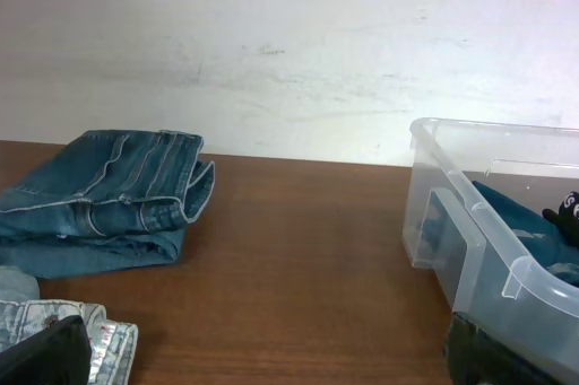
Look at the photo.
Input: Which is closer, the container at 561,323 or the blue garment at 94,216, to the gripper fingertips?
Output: the container
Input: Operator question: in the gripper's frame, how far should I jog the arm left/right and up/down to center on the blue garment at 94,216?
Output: left: 16.7 cm, down: 9.1 cm
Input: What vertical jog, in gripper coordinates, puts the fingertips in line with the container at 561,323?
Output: down: 5.8 cm
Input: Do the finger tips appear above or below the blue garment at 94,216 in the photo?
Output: below
